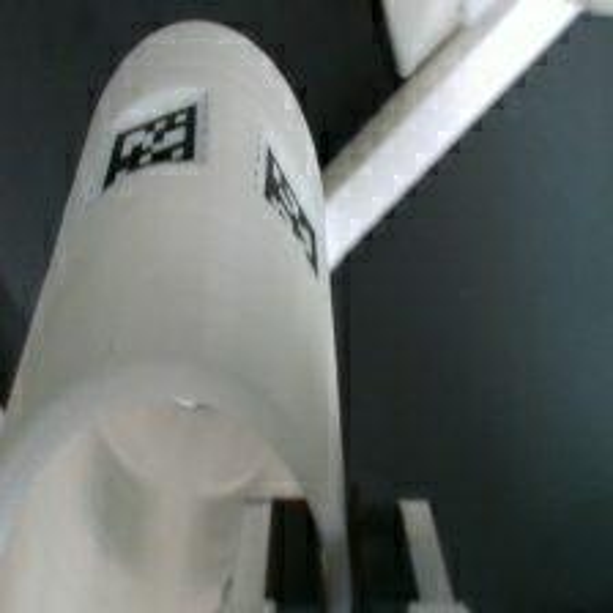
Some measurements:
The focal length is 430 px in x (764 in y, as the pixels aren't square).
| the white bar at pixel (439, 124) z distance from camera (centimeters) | 22.9 |
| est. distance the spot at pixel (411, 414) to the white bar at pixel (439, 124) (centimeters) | 12.9 |
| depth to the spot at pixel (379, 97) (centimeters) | 25.1 |
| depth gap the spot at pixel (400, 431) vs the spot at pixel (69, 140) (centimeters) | 8.4 |
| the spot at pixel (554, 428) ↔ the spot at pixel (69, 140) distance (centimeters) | 35.0 |
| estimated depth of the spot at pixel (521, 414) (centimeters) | 32.8 |
